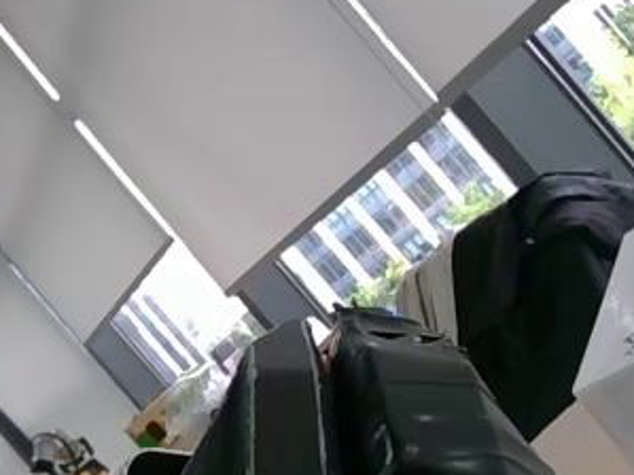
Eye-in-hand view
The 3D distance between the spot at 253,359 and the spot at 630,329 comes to 20.7 cm.
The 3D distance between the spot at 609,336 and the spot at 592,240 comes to 63.9 cm.
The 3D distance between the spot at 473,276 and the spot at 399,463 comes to 92.3 cm.
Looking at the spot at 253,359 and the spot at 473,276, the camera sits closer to the spot at 253,359.
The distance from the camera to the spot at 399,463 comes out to 6.2 cm.
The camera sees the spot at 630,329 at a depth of 26.0 cm.
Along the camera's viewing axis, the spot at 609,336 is 26.9 cm out.
